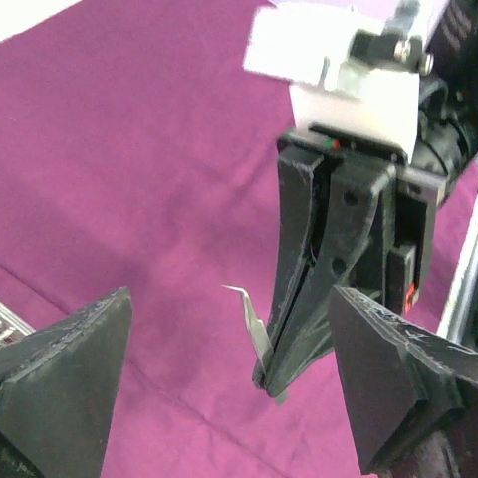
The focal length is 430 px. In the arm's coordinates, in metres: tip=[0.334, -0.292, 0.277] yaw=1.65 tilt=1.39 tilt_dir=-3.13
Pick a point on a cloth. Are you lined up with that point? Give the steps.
Cloth: pixel (72, 161)
Spot straight below the gripper: (131, 404)
Gap right in the picture ~ -0.088 m
Gap up in the picture ~ 0.229 m
Picture right, in the arm's axes = (cos(yaw), sin(yaw)) = (cos(1.65), sin(1.65)) = (-0.079, 0.997)
Picture up, in the arm's axes = (-sin(yaw), cos(yaw)) = (-0.997, -0.079)
Move = gap right * picture right + gap up * picture up = -0.088 * (-0.079, 0.997) + 0.229 * (-0.997, -0.079) = (-0.221, -0.106) m
New position = tip + move = (0.334, -0.292) + (-0.221, -0.106) = (0.113, -0.398) m
Distance to move = sqrt((-0.221)**2 + (-0.106)**2) = 0.245 m
Lined up (within 0.02 m)? 0.245 >= 0.02, so no
